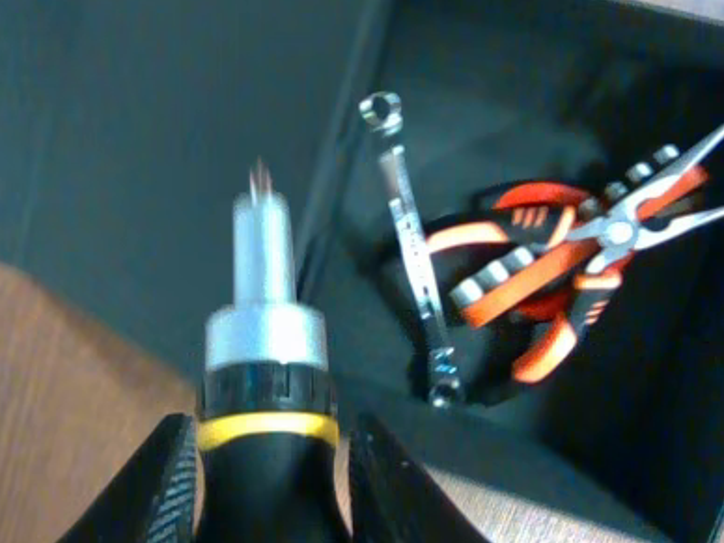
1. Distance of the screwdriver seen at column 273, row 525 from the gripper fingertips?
16 millimetres
